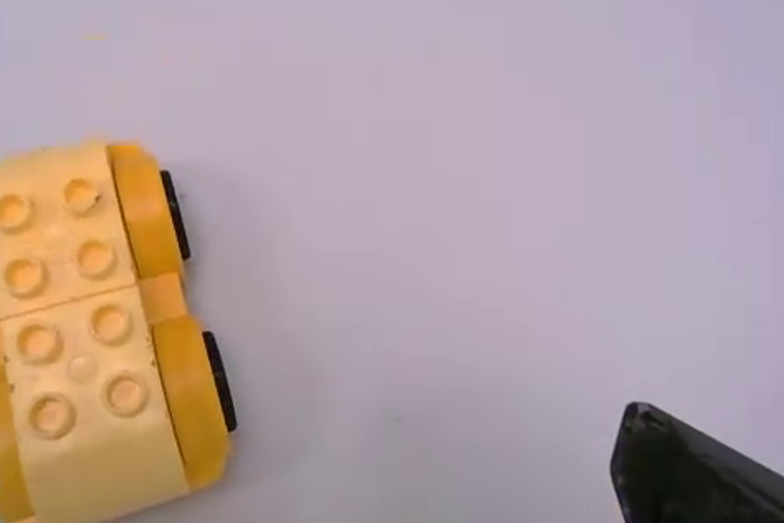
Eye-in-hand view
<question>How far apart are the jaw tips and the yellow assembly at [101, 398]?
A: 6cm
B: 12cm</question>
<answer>A</answer>
